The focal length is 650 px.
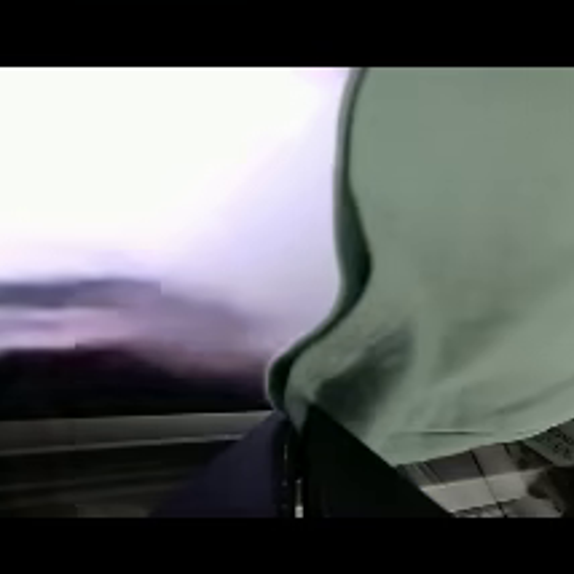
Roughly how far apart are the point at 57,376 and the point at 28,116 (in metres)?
0.076

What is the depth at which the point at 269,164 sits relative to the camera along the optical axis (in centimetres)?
17.2

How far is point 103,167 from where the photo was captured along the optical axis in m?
0.149

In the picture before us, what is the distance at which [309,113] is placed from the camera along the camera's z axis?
0.552ft

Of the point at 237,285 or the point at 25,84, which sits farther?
the point at 237,285

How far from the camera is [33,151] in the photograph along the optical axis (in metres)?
0.139

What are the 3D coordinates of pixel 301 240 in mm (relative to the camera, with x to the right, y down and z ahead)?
(4, -14, 192)

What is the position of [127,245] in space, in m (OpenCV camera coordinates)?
(-0.041, -0.011, 0.164)

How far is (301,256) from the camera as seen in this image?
0.196 meters

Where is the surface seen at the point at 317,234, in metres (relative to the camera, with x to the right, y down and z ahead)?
(0.009, -0.016, 0.194)

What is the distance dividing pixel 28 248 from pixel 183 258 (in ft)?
0.135

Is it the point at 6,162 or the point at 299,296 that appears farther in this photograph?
the point at 299,296

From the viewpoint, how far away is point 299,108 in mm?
166

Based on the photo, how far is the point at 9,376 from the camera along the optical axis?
0.170 metres

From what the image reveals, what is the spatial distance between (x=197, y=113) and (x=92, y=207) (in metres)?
0.034

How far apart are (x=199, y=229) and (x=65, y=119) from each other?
0.153ft

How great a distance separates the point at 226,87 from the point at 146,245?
0.147 feet

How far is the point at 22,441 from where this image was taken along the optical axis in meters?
0.185

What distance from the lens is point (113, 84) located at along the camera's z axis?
14.0 centimetres
